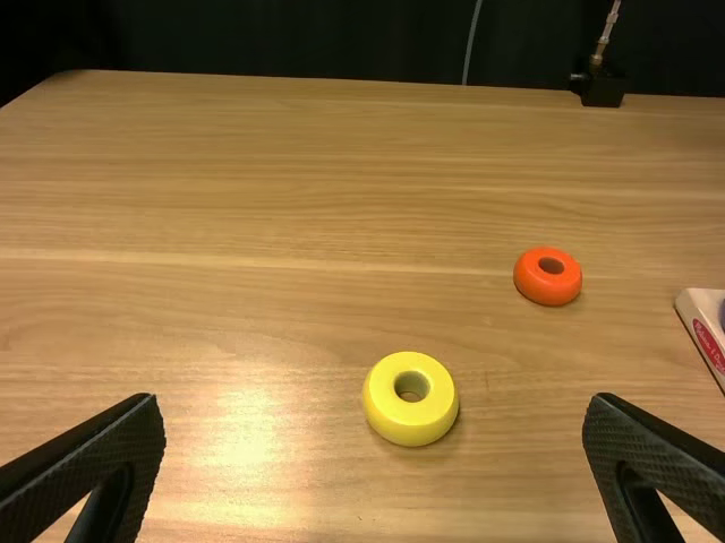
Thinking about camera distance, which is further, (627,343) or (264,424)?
(627,343)

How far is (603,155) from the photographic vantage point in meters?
0.444

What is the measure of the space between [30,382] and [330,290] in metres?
0.175

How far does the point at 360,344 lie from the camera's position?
26.4 cm

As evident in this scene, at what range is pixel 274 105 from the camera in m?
0.508

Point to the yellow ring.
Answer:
[410,428]

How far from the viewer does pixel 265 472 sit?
0.207 meters

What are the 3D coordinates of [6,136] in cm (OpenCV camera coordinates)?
(-35.9, -13.3, 43.7)

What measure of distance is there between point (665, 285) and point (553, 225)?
89mm

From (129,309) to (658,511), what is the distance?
28.8 centimetres

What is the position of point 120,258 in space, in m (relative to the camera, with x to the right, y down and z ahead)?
(-0.175, -0.008, 0.313)

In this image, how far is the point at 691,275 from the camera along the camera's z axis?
317 millimetres

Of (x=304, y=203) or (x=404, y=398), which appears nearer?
(x=404, y=398)

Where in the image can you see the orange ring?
[546,290]

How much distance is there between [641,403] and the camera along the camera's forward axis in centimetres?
23.9

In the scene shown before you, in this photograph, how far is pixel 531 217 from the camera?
1.191 feet

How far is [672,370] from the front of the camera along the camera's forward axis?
0.839ft

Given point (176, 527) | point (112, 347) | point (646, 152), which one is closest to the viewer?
point (176, 527)

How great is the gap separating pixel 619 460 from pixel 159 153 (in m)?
0.449
